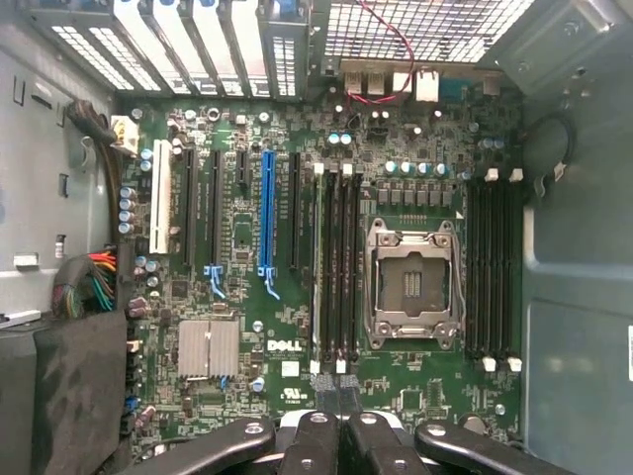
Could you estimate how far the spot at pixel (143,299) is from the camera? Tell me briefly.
About 305 mm from the camera.
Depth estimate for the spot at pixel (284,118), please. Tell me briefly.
316 mm or so.
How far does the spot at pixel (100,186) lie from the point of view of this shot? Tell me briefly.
Approximately 292 mm.
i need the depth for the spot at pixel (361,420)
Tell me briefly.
97 mm or so.
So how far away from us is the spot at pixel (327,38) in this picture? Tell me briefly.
Close to 257 mm.
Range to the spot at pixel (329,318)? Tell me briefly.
308 mm from the camera.
